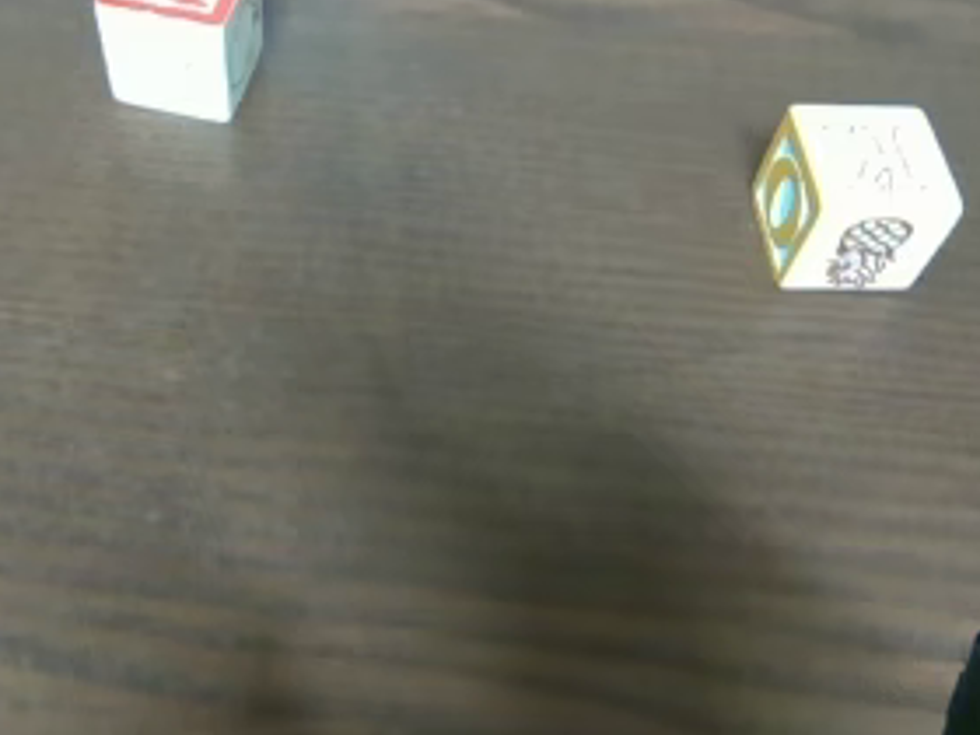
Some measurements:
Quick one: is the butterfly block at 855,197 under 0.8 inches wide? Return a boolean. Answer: False
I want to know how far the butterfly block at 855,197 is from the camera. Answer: Approximately 9.1 inches
